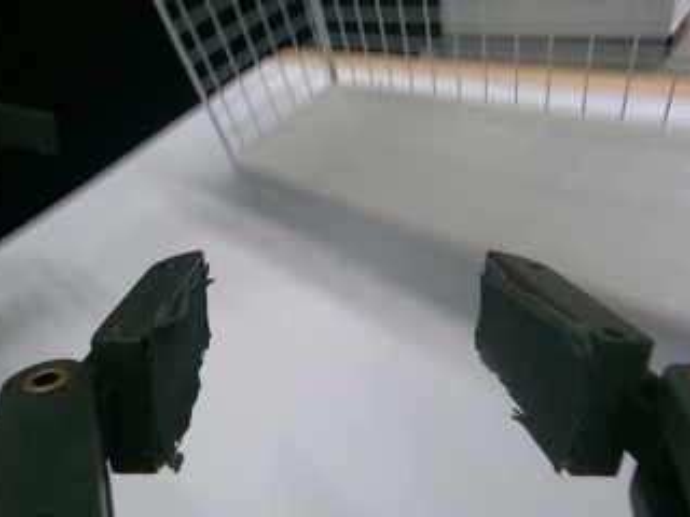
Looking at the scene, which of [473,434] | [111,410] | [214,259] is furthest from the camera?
[214,259]

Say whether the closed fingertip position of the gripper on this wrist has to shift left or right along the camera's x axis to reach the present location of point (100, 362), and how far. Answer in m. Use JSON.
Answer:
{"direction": "left", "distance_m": 0.033}

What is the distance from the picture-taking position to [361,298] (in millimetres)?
304

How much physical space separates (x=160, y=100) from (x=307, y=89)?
557 millimetres

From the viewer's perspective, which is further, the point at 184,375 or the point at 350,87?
the point at 350,87

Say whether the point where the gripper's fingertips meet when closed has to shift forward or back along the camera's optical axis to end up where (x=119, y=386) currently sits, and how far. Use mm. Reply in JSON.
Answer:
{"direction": "back", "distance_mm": 48}

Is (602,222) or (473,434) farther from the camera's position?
(602,222)

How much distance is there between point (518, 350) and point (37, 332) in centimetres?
39.0

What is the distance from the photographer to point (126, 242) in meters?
0.411

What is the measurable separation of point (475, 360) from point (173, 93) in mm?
905

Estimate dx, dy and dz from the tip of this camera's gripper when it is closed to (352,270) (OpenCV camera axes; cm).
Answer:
(0.6, 0.2, 21.0)

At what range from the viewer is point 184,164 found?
477mm

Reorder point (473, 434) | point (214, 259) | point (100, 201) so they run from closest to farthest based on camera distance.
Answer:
1. point (473, 434)
2. point (214, 259)
3. point (100, 201)

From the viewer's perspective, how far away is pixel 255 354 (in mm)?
294

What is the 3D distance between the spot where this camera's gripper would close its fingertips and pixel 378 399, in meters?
0.159

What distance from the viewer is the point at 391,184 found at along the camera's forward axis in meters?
0.367

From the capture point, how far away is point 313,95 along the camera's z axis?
1.645 feet

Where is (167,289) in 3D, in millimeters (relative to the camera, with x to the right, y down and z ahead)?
(-30, 5, 77)

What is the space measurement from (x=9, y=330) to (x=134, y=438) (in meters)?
0.390

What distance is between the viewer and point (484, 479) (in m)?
0.218

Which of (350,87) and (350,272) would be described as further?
(350,87)

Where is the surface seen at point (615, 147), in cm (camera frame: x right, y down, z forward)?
(18.1, -7.5, 33.2)

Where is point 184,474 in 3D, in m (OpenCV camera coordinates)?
(-0.088, 0.119, 0.249)

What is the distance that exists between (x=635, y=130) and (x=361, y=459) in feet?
0.947

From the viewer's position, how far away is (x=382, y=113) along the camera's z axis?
0.442m

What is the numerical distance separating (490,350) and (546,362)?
0.018m

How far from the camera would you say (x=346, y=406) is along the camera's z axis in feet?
0.841
